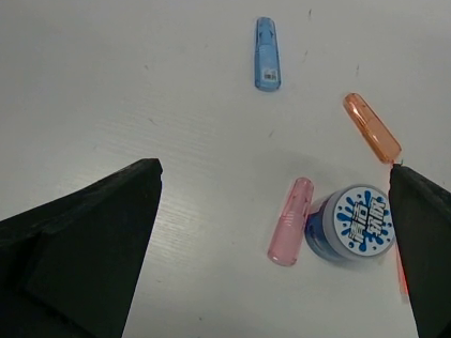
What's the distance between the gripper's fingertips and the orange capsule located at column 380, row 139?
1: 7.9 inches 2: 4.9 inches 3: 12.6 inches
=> 3
